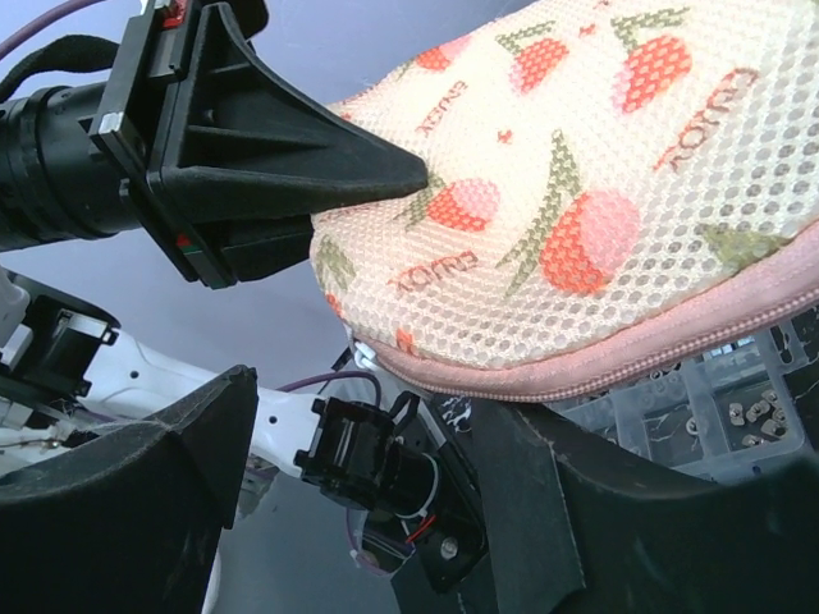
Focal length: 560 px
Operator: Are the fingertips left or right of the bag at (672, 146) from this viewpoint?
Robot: left
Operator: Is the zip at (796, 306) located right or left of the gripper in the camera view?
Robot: right
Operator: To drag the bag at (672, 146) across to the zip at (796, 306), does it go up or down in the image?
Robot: down
